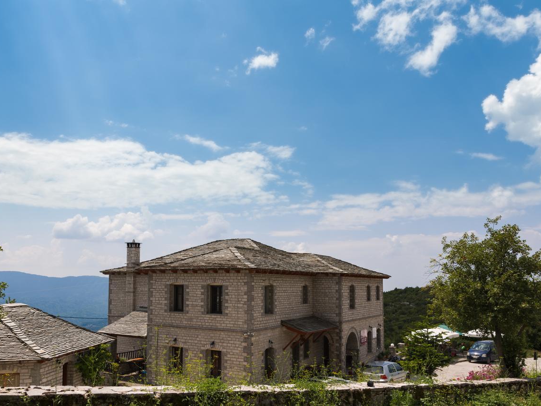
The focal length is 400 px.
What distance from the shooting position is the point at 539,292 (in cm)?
1584

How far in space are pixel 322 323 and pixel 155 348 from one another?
9309 mm

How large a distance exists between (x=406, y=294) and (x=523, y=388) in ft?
156

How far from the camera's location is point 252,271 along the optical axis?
61.2 feet

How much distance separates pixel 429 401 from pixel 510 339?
8793 mm

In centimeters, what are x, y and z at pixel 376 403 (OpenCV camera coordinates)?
(250, 474, 947)

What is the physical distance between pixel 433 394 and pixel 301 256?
62.6 feet

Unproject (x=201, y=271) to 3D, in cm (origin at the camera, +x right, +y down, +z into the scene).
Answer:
(-340, 337, 1973)

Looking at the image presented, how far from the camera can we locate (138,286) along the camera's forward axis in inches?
1171

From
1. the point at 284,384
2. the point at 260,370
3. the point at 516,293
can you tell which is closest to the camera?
the point at 284,384

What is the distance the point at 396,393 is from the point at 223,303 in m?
10.8

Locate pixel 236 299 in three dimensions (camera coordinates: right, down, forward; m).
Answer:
(-1.59, 4.52, 18.77)

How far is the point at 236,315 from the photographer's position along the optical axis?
18675 mm

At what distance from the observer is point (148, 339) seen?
69.7 feet

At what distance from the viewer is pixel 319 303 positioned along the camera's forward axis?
24.8m

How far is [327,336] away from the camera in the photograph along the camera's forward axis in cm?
2421

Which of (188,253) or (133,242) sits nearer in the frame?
(188,253)

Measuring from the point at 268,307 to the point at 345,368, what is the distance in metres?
7.57

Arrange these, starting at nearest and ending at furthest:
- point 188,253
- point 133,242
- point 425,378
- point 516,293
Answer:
point 425,378, point 516,293, point 188,253, point 133,242

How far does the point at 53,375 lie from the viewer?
1522 centimetres

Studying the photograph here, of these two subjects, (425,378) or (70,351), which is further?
(70,351)

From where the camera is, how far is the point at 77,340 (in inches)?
695
